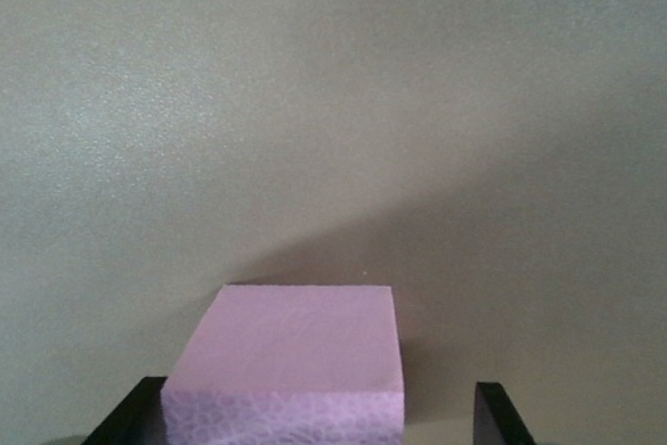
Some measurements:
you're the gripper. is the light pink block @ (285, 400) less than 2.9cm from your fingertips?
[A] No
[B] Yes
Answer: A
